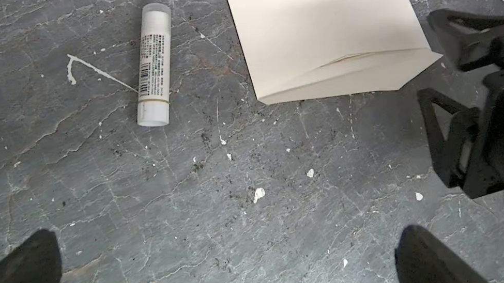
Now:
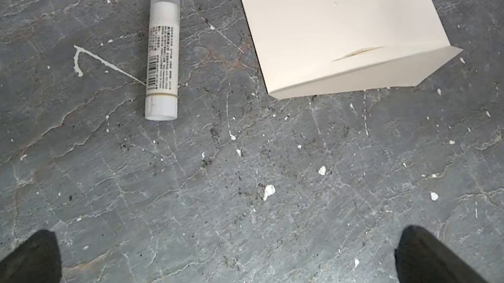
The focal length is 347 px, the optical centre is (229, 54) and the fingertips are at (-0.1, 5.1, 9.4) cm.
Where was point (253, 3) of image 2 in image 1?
[241, 12]
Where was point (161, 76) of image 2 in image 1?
[153, 83]
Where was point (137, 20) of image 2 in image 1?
[129, 30]
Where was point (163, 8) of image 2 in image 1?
[154, 17]
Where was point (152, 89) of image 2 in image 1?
[144, 95]
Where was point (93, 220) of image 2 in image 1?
[86, 225]
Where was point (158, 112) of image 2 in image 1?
[150, 118]
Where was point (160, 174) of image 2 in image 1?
[152, 179]
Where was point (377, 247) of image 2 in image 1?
[364, 247]
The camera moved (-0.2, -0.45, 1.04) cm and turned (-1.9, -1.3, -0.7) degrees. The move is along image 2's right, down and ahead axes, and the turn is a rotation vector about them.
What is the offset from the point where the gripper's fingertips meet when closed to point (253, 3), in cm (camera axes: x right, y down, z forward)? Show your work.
In image 1: (241, 12)
Lens distortion: small
Without the rotation = (241, 12) rotated by (1.9, 1.3, 0.7) degrees = (250, 0)
Disparity in x = 250 - 253 = -3 px, too small to triangulate
Estimated depth: about 33.6 cm
Right of the camera: about 2.3 cm
Down from the camera: about -4.6 cm
Offset = (right, down, depth) - fingertips = (2.3, -4.6, 33.6) - (-0.1, 5.1, 9.4) = (2.4, -9.7, 24.2) cm
Is that point where the fingertips would close? no
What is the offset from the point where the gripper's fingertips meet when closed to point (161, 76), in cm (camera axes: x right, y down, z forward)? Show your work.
In image 1: (153, 83)
Lens distortion: small
Without the rotation = (153, 83) rotated by (1.9, 1.3, 0.7) degrees = (161, 70)
Disparity in y = 70 - 76 = -6 px, too small to triangulate
Estimated depth: about 27.0 cm
Right of the camera = (x - centre x) * depth / focal length = (161 - 229) * 27.0 / 347 = -5.3 cm
Down from the camera = (y - centre y) * depth / focal length = (76 - 54) * 27.0 / 347 = 1.7 cm
Offset = (right, down, depth) - fingertips = (-5.3, 1.7, 27.0) - (-0.1, 5.1, 9.4) = (-5.2, -3.4, 17.6) cm
Is that point where the fingertips would close? no
